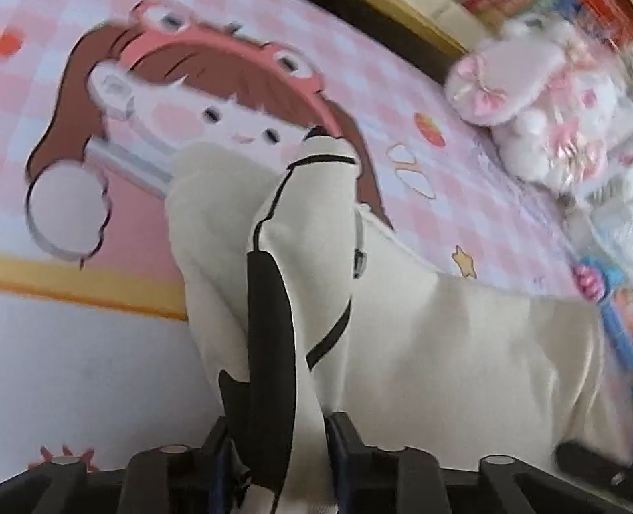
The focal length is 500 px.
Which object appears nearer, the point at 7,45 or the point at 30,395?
the point at 30,395

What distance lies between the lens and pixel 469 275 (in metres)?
0.33

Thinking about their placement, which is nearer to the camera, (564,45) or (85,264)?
(85,264)

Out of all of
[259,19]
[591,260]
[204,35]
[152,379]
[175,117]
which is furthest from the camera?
[591,260]

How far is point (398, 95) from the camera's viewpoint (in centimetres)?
41.5

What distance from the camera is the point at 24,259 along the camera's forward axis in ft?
0.50

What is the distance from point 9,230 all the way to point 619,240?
1.990ft

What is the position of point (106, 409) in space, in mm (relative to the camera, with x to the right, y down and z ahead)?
(-67, 48, 145)

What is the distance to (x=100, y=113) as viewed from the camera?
20.6cm

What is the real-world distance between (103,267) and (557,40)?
48.9 cm

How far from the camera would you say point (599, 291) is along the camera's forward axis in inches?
18.74

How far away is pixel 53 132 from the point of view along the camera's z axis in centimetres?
18.6

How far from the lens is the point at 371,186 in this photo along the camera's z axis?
308 millimetres

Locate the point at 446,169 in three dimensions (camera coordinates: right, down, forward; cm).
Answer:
(10.5, -7.2, 39.4)

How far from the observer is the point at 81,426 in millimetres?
138

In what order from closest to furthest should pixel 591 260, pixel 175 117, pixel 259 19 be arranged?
pixel 175 117, pixel 259 19, pixel 591 260

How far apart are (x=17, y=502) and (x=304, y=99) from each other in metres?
0.29

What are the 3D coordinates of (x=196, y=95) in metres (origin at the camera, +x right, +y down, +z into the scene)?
(-0.062, -0.087, 0.252)

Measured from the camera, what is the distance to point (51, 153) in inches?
7.11

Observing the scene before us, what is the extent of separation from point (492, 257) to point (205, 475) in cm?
31.8

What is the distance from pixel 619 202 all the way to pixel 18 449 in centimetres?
60.9

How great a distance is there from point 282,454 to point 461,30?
0.51m

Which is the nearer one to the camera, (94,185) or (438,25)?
(94,185)
